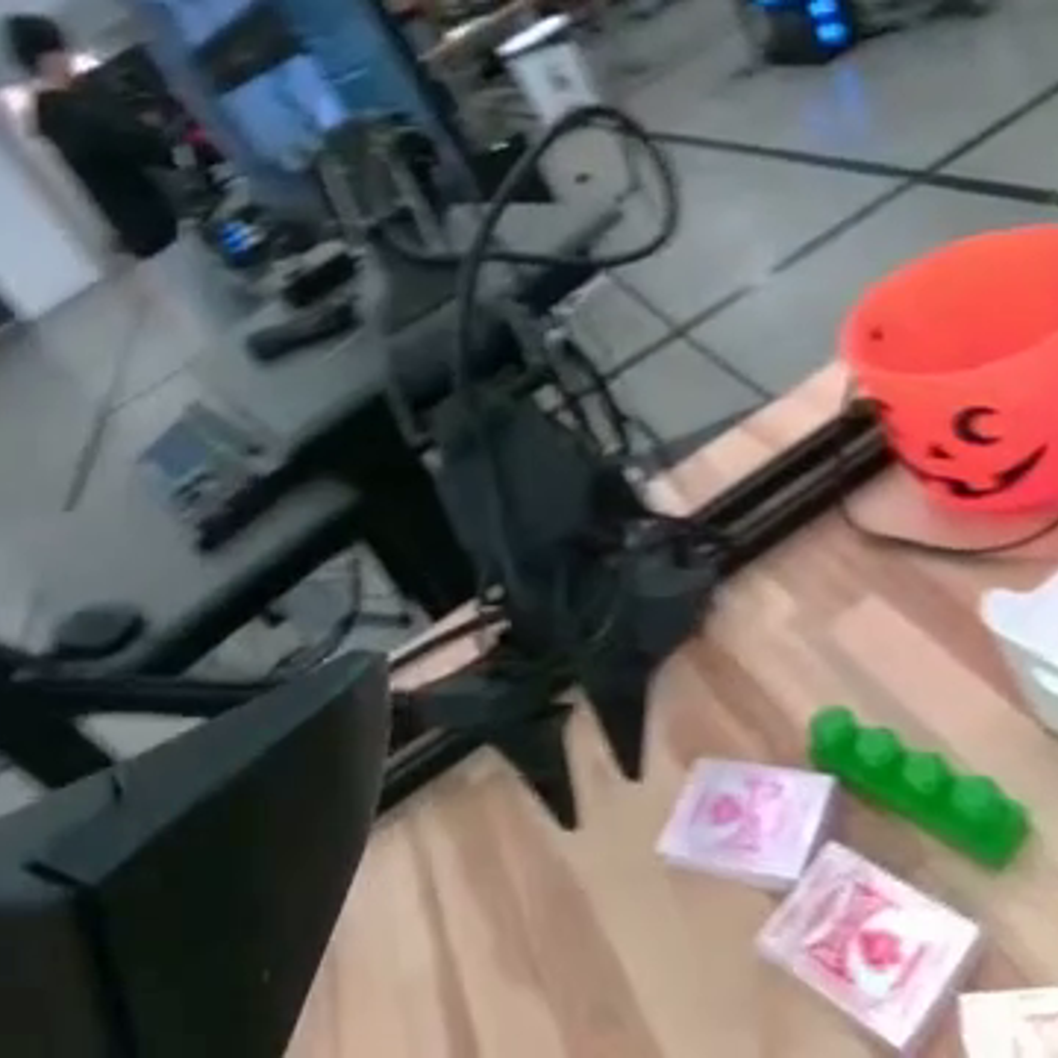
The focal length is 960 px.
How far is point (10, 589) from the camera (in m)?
3.42
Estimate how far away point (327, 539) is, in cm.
101.2
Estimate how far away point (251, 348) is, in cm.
124.7
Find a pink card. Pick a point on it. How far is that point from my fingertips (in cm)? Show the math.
Where the fingertips would meet: at (746, 695), depth ≈ 10.9 cm
Pink card: at (871, 941), depth ≈ 45.6 cm
Forward = object depth − fingertip depth = 45.6 − 10.9 = 34.7 cm
Right of the fingertips ≈ 9.4 cm
Down from the fingertips ≈ 17.7 cm
Straight-line distance = √(forward² + right² + down²) = √(34.7² + 9.4² + 17.7²) = 40.1 cm
